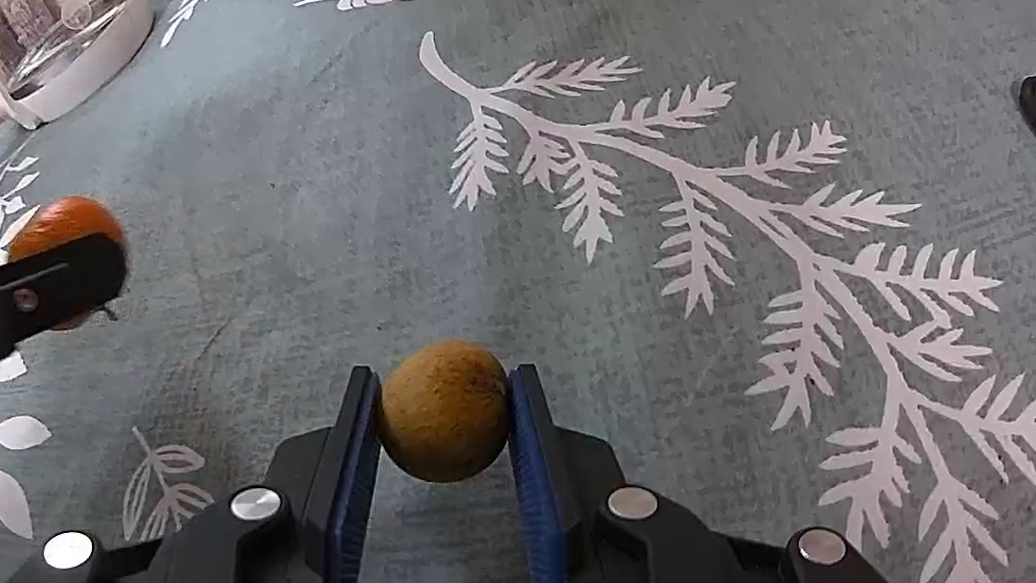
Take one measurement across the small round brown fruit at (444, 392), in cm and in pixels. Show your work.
Real size ≈ 2.6 cm
Edge pixels: (444, 341), (444, 481)
Size in the image = 481 − 341 = 140 px
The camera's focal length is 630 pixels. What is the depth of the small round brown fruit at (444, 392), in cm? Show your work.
Depth = focal length × real size / size in the image = 630 × 2.6 / 140 = 11.7 cm
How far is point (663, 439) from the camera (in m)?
0.123
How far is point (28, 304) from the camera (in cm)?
12.1
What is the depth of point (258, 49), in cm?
32.7
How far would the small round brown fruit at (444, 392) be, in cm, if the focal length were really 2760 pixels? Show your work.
Depth = focal length × real size / size in the image = 2760 × 2.6 / 140 = 51.3 cm
